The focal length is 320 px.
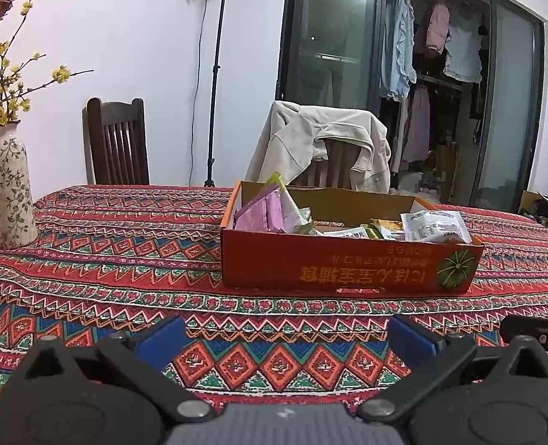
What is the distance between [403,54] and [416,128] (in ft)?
3.525

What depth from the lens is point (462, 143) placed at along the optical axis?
11.303ft

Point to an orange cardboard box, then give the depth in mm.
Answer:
[345, 266], 341 mm

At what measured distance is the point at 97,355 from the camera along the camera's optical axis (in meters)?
0.079

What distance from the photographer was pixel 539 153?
203.7 cm

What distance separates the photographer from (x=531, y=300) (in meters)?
0.338

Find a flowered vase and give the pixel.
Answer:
[12,194]

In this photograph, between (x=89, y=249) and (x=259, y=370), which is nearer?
(x=259, y=370)

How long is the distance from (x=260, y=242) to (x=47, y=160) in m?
0.614

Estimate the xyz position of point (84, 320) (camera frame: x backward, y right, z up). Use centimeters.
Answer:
(-26.1, -18.7, -9.3)

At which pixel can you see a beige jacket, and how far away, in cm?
[291, 141], 122.7 cm

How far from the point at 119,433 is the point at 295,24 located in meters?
2.186

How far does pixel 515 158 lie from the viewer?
2173 millimetres

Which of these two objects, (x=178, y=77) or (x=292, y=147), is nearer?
(x=292, y=147)

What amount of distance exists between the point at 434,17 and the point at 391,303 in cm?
289.6

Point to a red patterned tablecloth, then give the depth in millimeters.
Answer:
[120, 261], 377 millimeters

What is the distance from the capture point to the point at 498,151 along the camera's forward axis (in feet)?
7.074

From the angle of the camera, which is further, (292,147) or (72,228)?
(292,147)

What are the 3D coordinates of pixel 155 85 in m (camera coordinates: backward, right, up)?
(-1.239, -0.526, 0.609)

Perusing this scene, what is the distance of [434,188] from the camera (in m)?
3.761

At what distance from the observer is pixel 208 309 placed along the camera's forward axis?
1.008 ft
